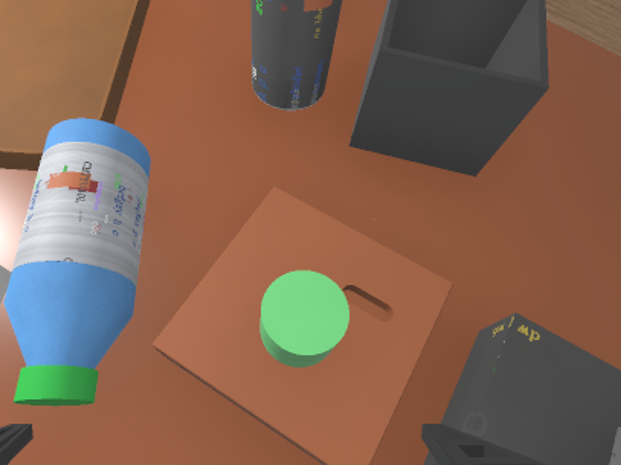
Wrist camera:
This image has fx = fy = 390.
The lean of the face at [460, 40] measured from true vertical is 0 degrees.
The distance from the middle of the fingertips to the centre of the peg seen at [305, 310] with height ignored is 5 centimeters.
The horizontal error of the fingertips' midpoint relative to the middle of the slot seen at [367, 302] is 8 centimeters.
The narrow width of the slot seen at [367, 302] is 1 centimeter.
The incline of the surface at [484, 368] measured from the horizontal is 90 degrees.
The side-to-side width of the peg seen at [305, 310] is 4 centimeters.
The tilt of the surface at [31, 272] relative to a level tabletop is 17 degrees.
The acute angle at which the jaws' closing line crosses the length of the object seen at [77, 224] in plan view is 88 degrees.
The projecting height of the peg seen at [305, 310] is 3 centimeters.
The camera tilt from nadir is 30 degrees.
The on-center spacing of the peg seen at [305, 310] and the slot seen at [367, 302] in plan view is 4 centimeters.
